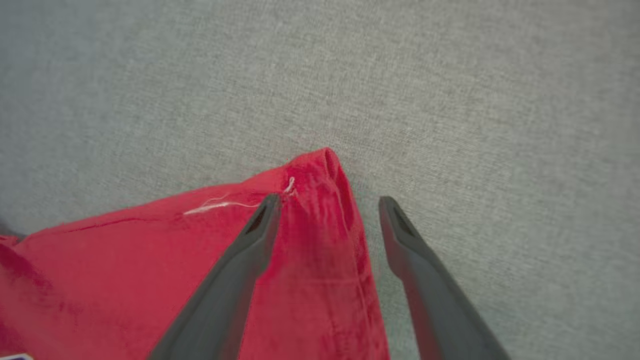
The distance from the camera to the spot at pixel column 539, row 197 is 11.4cm.
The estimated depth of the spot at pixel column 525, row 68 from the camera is 11.9cm.
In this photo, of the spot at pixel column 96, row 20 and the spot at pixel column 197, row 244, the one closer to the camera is the spot at pixel column 197, row 244.
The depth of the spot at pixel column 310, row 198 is 12.1cm.
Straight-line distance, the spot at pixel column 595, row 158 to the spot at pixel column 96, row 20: 30.0cm.
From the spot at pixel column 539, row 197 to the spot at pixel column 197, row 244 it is 17.3cm.
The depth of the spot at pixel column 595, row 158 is 11.2cm.
